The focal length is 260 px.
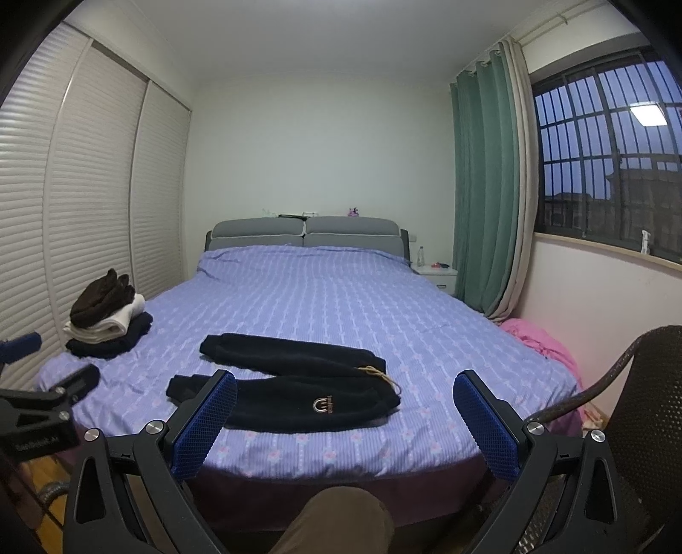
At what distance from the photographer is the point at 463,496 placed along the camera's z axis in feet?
1.38

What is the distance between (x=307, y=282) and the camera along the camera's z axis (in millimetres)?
1421

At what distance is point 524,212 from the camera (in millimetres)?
1385

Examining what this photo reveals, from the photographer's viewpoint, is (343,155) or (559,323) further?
(343,155)

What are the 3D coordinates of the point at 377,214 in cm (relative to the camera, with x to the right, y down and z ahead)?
(34.0, -77.5, 250.3)

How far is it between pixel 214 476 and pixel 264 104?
2.98 m

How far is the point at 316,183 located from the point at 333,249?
797 millimetres

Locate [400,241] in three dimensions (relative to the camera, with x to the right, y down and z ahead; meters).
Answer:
(0.517, -0.471, 2.313)

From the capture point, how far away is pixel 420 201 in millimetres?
2481

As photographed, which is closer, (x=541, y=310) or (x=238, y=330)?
(x=238, y=330)

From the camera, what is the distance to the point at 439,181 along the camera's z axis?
7.967 ft

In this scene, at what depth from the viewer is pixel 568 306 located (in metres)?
1.15

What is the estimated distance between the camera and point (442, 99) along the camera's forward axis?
7.174 feet

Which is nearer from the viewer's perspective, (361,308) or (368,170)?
(361,308)

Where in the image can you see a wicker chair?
(640, 426)

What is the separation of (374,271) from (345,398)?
129.0 centimetres

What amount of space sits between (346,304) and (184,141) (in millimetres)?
2587

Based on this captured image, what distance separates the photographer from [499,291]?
66.11 inches
